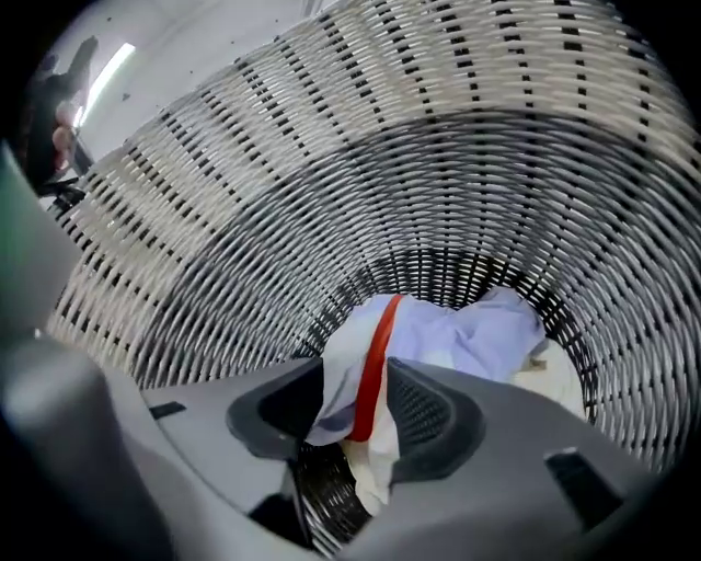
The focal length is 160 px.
Query: Quick one: depth of pixel (x=503, y=256)? Reply in plain English.
Result: I'd estimate 14.4 cm.
Query: So how far away from us is pixel (x=403, y=130) in this picture? Reply in plain English.
Result: It's roughly 11.3 cm from the lens.
Query: Please determine whether pixel (x=330, y=321) is closer to the camera than pixel (x=245, y=343).
Result: no
